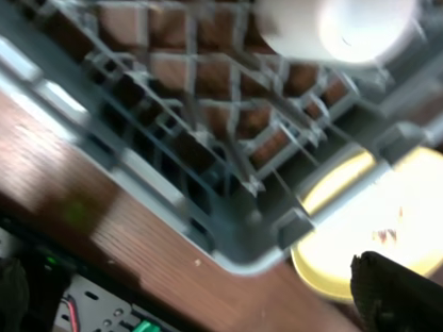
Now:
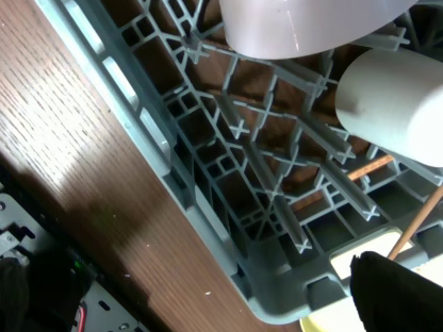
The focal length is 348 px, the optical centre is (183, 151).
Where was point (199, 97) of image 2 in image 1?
[118, 58]
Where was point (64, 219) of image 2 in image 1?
[33, 220]
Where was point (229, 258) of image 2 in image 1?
[178, 216]
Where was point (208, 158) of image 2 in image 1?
[147, 120]
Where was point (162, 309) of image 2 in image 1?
[157, 287]
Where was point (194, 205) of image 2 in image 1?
[121, 168]
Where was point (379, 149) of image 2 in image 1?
[326, 69]
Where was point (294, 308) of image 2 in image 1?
[263, 251]
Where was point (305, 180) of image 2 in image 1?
[261, 122]
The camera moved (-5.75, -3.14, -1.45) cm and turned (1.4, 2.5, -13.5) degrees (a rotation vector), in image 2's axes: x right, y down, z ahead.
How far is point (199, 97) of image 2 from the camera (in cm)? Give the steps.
Match in image 1: (118, 58)
Lens distortion: small
Without the rotation = (118, 58) rotated by (-1.4, -2.5, 13.5) degrees = (125, 52)
Parallax in x = 125 − 199 = -74 px
Pixels from centre = 125 − 183 = -58 px
Depth = (focal length × move right − pixels from centre × move ahead) ÷ parallax = (348 × (-5.75) − (-58) × (-1.45)) ÷ (-74) = (-2001 − 84.1) ÷ (-74) = -2085.1 ÷ (-74) = 28.2 cm
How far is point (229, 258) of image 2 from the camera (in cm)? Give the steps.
Match in image 1: (178, 216)
Lens distortion: small
Without the rotation = (178, 216) rotated by (-1.4, -2.5, 13.5) degrees = (147, 220)
Parallax in x = 147 − 229 = -82 px
Pixels from centre = 147 − 183 = -36 px
Depth = (focal length × move right − pixels from centre × move ahead) ÷ parallax = (348 × (-5.75) − (-36) × (-1.45)) ÷ (-82) = (-2001 − 52.2) ÷ (-82) = -2053.2 ÷ (-82) = 25.0 cm
